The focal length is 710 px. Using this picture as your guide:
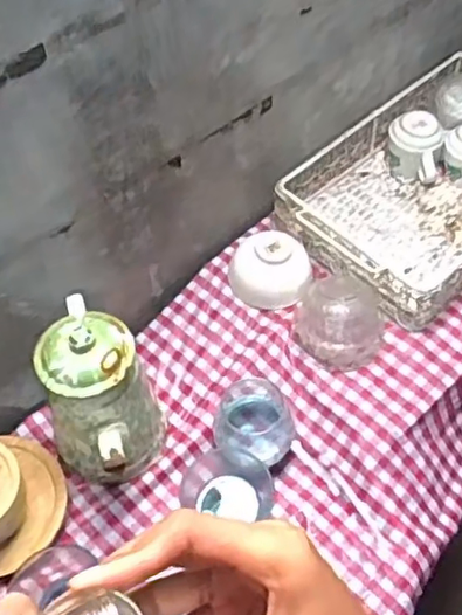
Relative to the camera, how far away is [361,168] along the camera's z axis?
1.066 metres

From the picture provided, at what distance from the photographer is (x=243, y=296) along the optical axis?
0.931 m

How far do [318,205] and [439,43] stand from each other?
1.029ft

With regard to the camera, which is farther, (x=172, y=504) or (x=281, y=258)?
(x=281, y=258)

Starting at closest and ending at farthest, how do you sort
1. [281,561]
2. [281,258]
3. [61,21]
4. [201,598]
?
[281,561] → [201,598] → [61,21] → [281,258]

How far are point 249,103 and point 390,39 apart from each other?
0.262m

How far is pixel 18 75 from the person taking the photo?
59.3 centimetres

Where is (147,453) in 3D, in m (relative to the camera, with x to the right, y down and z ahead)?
(-0.097, 0.171, 0.826)

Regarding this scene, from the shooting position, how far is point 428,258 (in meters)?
0.955

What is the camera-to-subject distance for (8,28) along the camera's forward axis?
561 mm

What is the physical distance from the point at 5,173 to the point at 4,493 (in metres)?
0.315

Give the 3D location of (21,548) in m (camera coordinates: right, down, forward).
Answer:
(-0.223, 0.258, 0.752)

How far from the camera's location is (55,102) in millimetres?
634

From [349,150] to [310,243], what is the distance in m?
0.174

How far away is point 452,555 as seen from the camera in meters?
1.414

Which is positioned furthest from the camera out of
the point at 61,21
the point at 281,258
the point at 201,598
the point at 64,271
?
the point at 281,258

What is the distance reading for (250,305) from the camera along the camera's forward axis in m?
0.925

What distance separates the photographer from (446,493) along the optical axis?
0.833 metres

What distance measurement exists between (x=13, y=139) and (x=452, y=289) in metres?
0.546

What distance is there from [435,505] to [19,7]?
0.668 metres

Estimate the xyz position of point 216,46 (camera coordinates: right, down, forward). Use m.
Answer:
(-0.014, -0.272, 0.740)

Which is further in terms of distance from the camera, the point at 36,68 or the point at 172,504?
the point at 172,504
